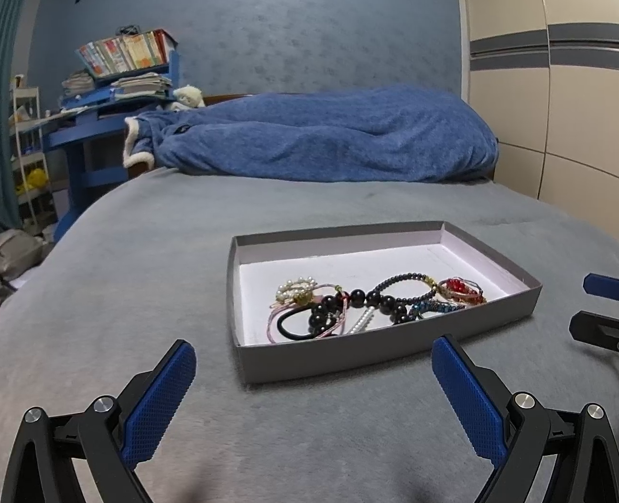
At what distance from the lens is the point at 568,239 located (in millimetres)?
463

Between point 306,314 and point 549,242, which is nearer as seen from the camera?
point 306,314

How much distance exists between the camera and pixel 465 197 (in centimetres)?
74.5

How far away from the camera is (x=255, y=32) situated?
4.524ft

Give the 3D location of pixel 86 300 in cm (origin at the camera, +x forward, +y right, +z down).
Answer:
(25.0, -24.2, 5.1)

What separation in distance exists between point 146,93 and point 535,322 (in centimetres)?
138.1

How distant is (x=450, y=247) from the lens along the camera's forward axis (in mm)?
381

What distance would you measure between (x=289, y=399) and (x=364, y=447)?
0.190 ft

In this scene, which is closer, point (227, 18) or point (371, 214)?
point (371, 214)

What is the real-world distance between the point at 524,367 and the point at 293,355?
0.616ft

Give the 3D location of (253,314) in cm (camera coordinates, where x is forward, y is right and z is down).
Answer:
(25.5, -5.0, 5.6)

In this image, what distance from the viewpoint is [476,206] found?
2.149 ft

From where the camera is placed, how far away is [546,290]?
28.6cm

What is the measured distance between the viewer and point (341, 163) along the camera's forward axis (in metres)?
0.95

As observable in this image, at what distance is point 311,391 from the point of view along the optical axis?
0.18 meters

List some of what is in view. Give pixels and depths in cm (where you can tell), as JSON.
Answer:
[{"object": "rumpled blue blanket", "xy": [314, 138], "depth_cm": 94.6}, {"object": "wardrobe", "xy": [602, 85]}, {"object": "black bead bracelet", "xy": [362, 299]}, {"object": "shallow grey cardboard box", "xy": [339, 365], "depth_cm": 19.0}, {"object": "red bead bracelet", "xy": [460, 289]}, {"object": "black hair tie", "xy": [295, 327]}]

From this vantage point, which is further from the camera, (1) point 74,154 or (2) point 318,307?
(1) point 74,154

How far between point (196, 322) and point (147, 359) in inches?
2.35
